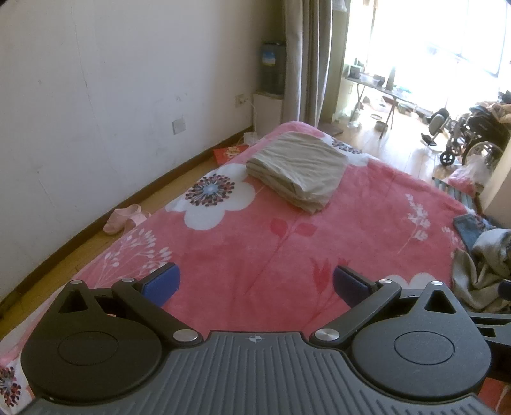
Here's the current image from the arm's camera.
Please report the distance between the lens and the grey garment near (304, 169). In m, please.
Roughly 0.61 m.
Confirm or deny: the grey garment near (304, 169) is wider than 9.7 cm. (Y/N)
Y.
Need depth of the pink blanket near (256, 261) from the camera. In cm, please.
Roughly 46 cm.
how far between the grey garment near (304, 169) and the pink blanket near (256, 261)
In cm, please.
Roughly 29 cm.
